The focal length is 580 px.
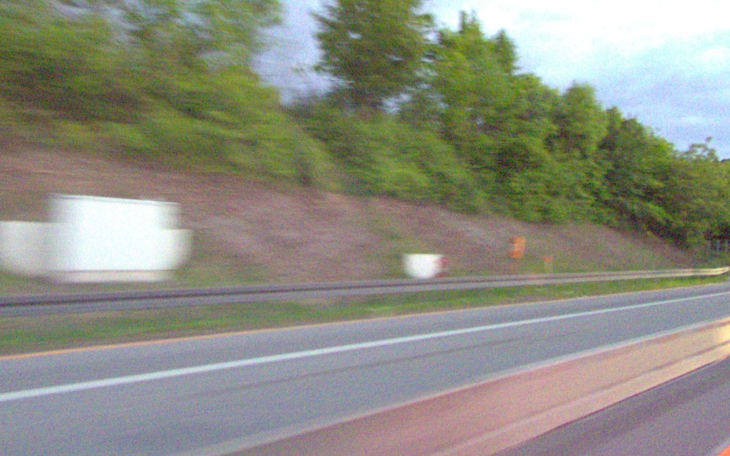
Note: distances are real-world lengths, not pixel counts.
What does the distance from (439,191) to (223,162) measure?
12298 millimetres

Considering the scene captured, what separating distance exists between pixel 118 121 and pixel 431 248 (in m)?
13.1

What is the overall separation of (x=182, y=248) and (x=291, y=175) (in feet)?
26.5

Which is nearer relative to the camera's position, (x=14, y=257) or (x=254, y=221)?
(x=14, y=257)

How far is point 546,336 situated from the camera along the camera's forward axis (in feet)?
34.9

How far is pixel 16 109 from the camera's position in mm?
18198

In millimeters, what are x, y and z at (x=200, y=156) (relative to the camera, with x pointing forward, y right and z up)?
(20597, -5964, 2521)

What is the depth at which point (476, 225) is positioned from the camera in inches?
1173

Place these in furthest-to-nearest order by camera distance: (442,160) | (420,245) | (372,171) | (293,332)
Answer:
(442,160) → (372,171) → (420,245) → (293,332)

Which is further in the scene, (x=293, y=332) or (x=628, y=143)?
(x=628, y=143)

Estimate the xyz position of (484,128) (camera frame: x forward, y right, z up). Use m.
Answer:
(43.03, 8.28, 6.80)

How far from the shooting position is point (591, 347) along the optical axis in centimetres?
936

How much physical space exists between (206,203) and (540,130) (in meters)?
24.9

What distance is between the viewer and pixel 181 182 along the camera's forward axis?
18865 millimetres

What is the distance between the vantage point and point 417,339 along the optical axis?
9822mm

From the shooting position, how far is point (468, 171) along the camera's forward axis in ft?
104

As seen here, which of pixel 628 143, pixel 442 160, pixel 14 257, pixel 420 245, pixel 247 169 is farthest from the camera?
pixel 628 143

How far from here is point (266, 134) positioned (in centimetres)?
2113

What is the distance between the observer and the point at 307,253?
18.9 m

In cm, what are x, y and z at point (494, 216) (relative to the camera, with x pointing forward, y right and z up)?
(3272, 686, 58)

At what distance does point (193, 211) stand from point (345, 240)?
5.86 metres

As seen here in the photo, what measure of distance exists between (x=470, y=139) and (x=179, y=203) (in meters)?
22.7

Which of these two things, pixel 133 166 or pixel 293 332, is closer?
pixel 293 332
